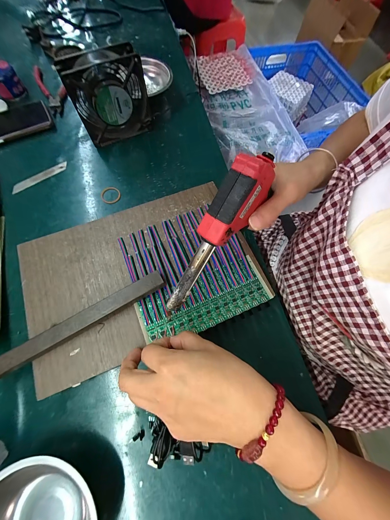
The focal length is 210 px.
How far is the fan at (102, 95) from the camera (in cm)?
35.7
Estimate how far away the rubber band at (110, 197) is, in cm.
36.1
